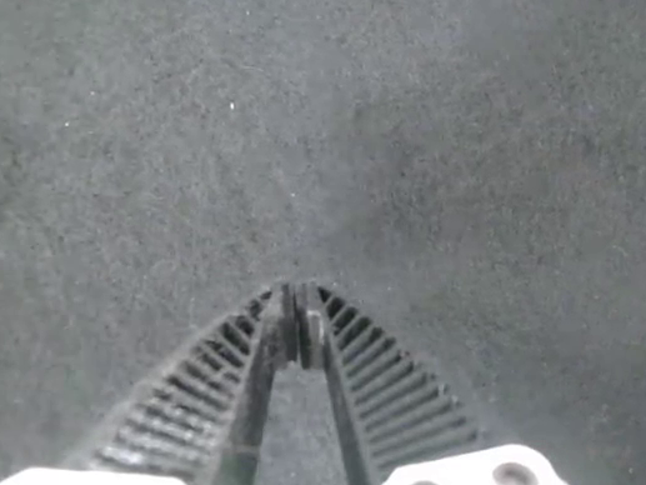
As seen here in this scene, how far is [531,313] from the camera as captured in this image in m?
0.157

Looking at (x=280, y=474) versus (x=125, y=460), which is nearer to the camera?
(x=125, y=460)

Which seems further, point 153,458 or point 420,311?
point 420,311

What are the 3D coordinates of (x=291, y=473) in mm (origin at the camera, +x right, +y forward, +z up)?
(-9, 162, -64)

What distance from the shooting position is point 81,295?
166 mm

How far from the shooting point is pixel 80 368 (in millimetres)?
166

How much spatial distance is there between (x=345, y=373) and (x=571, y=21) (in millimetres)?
120

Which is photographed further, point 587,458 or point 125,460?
point 587,458

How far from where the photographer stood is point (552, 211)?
15.6cm

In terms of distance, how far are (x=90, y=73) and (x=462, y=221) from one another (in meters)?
0.116

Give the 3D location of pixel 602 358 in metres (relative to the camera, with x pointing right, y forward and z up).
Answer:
(0.077, 0.156, -0.032)

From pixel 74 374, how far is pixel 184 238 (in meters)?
0.050

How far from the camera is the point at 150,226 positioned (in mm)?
165

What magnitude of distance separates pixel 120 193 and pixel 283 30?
0.066 m

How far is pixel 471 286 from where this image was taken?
158 mm

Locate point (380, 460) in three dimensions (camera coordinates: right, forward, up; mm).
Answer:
(8, 84, -32)

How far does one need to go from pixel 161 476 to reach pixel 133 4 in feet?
0.450

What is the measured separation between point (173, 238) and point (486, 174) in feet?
0.298

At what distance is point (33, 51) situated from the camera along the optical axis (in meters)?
0.168

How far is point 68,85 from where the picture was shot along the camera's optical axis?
16.7 centimetres

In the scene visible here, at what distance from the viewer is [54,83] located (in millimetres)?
167
